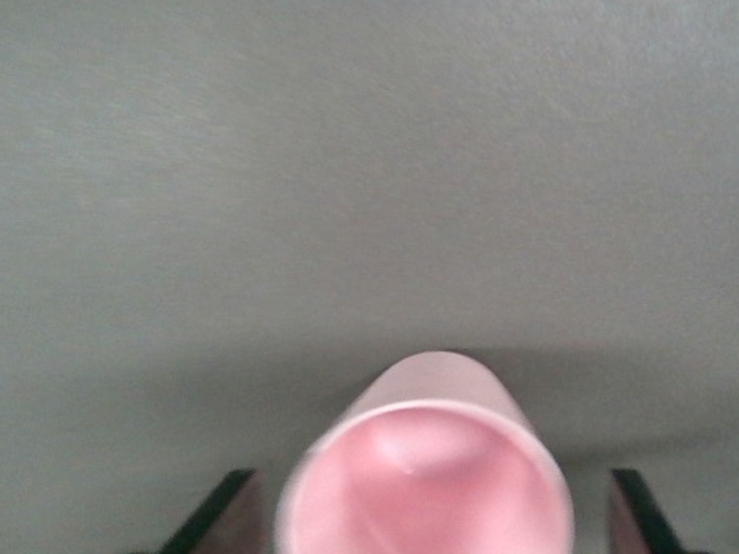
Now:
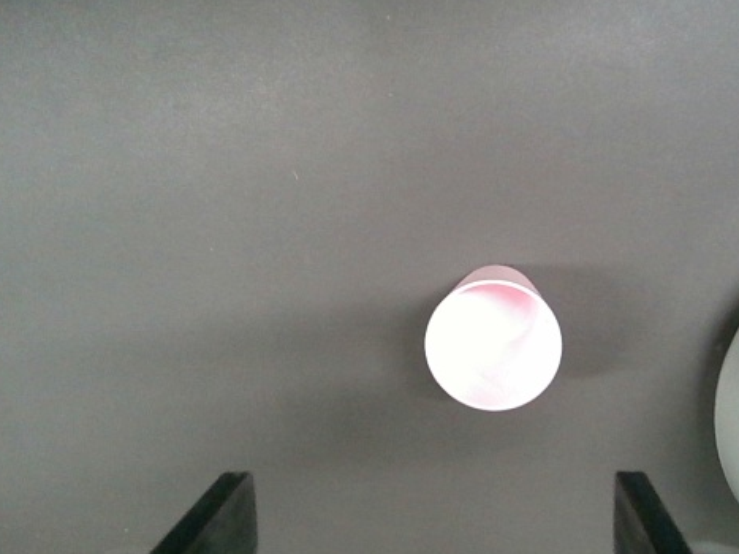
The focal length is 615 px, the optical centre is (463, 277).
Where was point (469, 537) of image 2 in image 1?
out of view
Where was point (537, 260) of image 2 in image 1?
[507, 338]
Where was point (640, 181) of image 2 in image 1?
[680, 197]
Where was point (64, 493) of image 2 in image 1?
out of view
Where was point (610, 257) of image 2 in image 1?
[632, 329]
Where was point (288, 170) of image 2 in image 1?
[71, 188]
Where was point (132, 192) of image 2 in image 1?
out of view
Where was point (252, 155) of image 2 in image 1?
[5, 164]
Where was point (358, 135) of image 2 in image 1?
[190, 126]
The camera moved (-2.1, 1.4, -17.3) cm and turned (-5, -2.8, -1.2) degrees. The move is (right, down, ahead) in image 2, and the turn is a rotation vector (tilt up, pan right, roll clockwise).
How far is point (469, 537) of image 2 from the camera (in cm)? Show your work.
In image 1: out of view, so can't triangulate
Depth ≈ 46.0 cm
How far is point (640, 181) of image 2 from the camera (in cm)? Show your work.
In image 1: (680, 197)
Lens distortion: small
Corrected for the turn = (680, 197) rotated by (5, 2.8, 1.2) degrees = (720, 145)
Disparity in x = 720 − 640 = 80 px
Pixels from centre = 720 − 463 = 257 px
Depth = (focal length × move right − pixels from centre × move ahead) / disparity = (615 × (-2.1) − 257 × (-17.3)) / 80 = (-1291.5 − (-4446.1)) / 80 = 3154.6 / 80 = 39.4 cm
